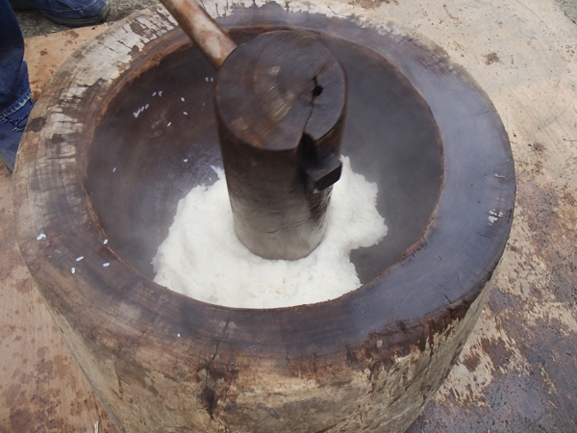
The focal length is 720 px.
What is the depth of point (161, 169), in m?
0.881
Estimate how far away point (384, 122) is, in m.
0.838
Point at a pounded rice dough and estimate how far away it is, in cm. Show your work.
Position in the image: (254, 276)
Edge pixels: (152, 263), (385, 234)
Apparent size = sqrt((385 - 152)**2 + (263 - 234)**2) = 235 px
Actual size ~ 27.0 cm
Distance = focal length * actual size / apparent size = 720 * 27.0 / 235 = 82.7 cm
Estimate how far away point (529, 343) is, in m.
0.928
